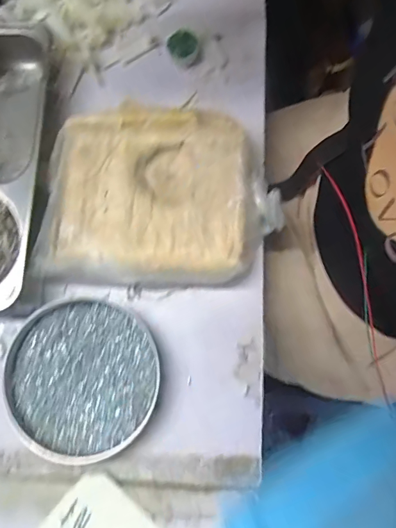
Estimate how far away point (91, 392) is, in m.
0.360
